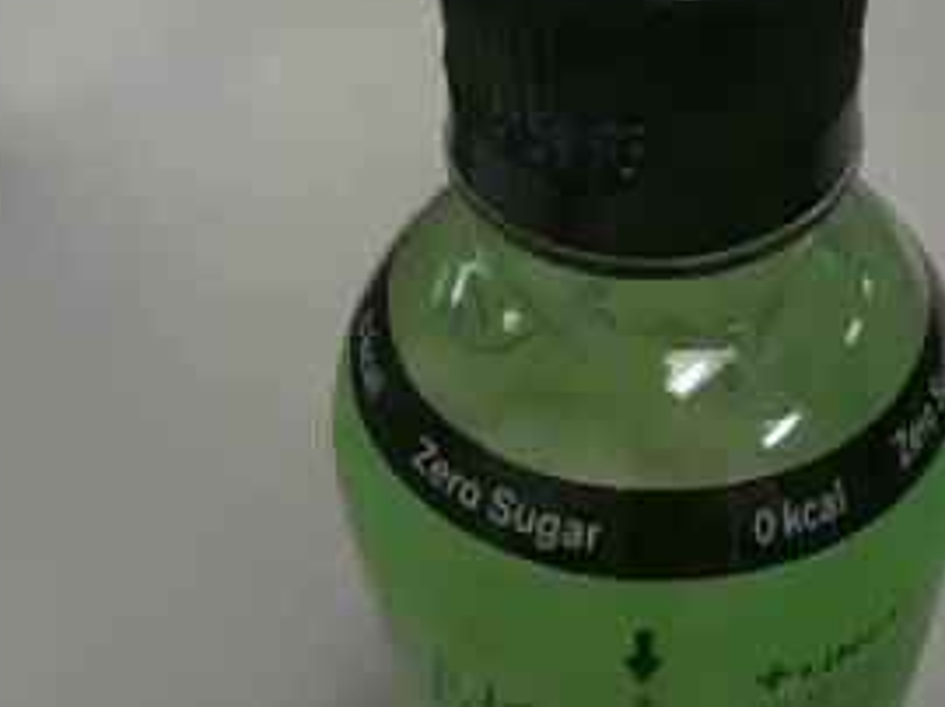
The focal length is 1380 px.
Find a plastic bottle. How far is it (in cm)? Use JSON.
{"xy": [652, 484], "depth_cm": 11.0}
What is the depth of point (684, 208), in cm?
9.6
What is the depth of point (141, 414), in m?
0.334
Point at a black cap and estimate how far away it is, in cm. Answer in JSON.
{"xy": [631, 22], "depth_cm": 8.6}
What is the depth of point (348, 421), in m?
0.125
